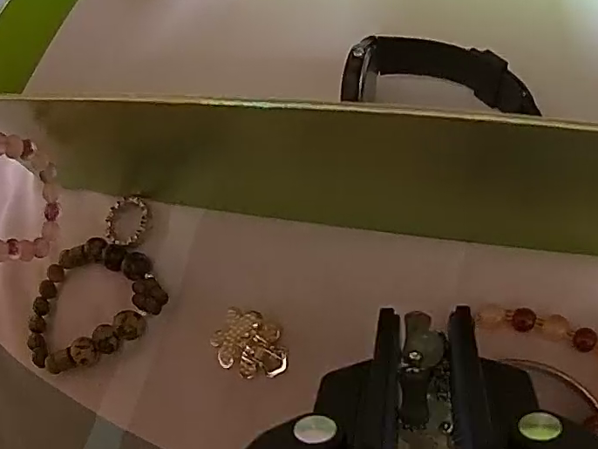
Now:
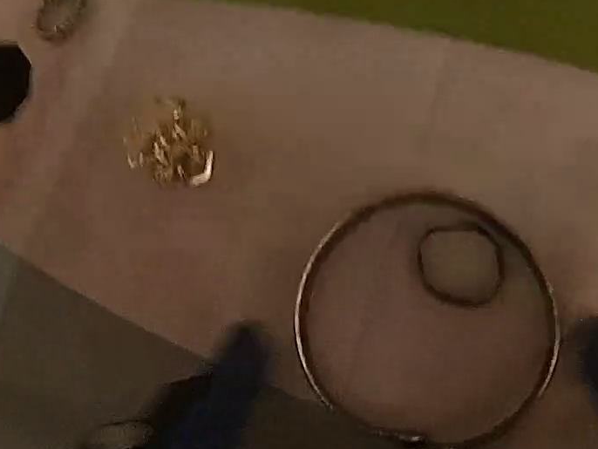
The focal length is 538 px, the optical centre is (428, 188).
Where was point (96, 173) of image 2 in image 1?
[187, 366]
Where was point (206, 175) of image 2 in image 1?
[282, 368]
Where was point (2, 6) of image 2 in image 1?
[69, 207]
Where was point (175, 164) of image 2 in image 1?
[257, 361]
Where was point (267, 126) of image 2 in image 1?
[328, 327]
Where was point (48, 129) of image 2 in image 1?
[136, 327]
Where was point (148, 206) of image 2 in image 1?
[237, 393]
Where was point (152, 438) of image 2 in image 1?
on the gripper
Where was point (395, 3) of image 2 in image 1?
[419, 223]
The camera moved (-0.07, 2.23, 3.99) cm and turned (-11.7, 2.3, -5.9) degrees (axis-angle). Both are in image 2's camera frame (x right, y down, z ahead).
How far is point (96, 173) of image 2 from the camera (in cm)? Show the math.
Same point in image 1: (187, 366)
Lens distortion: too large to triangulate
Estimated depth ~ 13.3 cm
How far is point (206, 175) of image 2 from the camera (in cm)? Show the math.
Same point in image 1: (282, 368)
Lens distortion: too large to triangulate
Estimated depth ~ 13.1 cm
